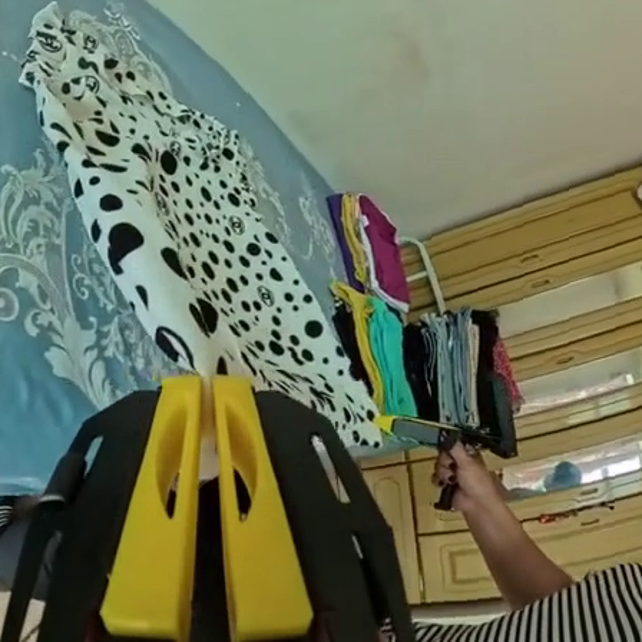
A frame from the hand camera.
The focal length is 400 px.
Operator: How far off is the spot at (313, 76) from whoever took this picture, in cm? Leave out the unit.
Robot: 97
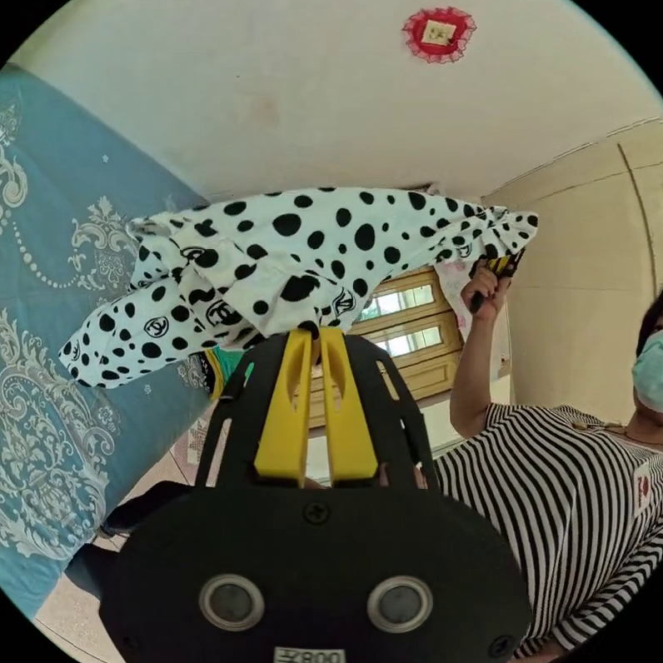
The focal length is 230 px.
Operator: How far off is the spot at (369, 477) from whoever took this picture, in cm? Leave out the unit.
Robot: 6
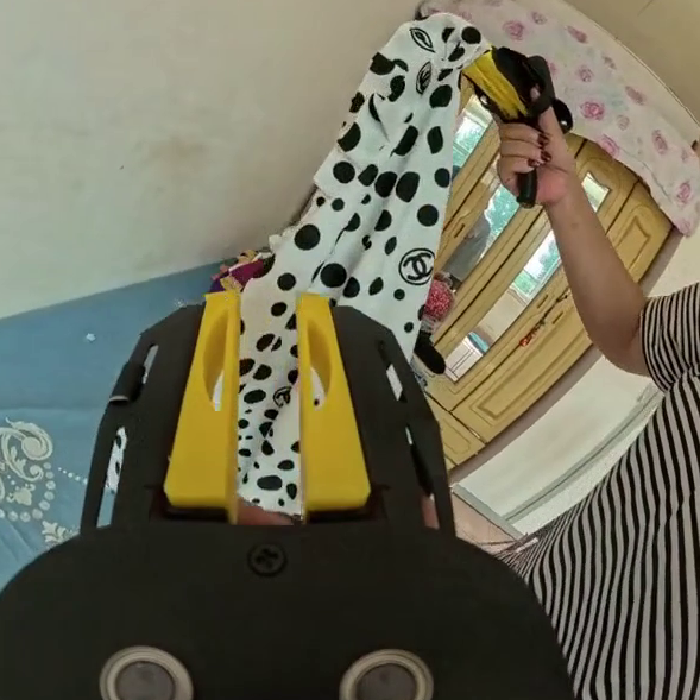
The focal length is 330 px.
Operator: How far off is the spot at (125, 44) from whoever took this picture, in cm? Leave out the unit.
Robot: 31
